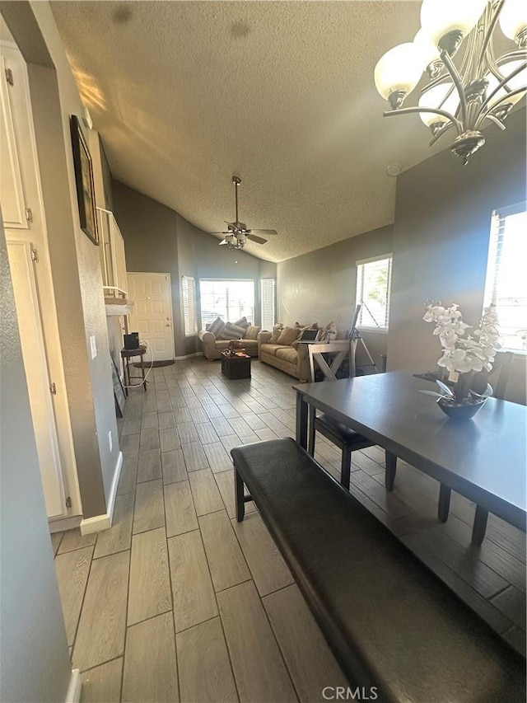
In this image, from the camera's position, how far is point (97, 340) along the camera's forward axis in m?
1.91

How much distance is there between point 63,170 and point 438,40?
178cm

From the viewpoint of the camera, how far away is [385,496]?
198 cm

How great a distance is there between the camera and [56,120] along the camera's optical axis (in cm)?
138

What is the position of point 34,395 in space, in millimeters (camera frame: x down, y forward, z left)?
(229, 1492, 1200)

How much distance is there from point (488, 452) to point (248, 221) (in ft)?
18.5

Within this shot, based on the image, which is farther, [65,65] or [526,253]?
[526,253]

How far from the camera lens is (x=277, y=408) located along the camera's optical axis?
3684 millimetres

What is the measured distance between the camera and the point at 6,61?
1.28m

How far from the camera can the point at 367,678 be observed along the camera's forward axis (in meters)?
0.66

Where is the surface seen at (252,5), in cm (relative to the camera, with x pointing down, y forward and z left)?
(-229, 188, 7)

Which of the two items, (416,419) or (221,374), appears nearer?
(416,419)

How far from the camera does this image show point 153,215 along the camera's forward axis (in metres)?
6.43

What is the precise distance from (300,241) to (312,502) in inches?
223

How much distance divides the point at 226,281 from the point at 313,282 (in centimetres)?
275

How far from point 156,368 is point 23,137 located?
5.03 meters

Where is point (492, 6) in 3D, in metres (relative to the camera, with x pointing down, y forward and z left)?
(-1.64, 1.35, -1.09)

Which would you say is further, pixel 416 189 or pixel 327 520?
pixel 416 189

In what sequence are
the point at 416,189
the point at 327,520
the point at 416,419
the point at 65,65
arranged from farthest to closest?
the point at 416,189, the point at 65,65, the point at 416,419, the point at 327,520

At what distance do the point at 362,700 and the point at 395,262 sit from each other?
12.6 ft

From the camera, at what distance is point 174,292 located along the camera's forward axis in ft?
22.2

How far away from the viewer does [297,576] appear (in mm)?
927

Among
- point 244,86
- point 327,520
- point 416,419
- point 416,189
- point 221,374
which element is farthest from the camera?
point 221,374
